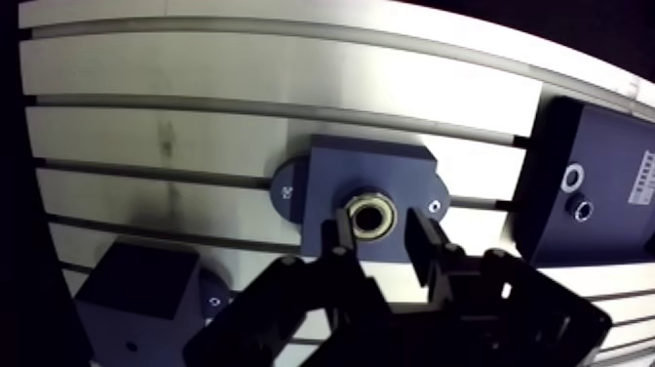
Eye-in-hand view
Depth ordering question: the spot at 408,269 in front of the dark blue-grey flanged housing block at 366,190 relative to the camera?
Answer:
no
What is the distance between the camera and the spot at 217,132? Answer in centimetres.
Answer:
Estimated at 22.7 cm.
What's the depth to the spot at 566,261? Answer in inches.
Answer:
Close to 9.7 in.
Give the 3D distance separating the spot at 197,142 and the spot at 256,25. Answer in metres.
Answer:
Roughly 0.082 m in a straight line.
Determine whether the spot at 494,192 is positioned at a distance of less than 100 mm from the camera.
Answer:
no
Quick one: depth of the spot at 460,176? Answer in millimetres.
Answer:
The depth is 242 mm.
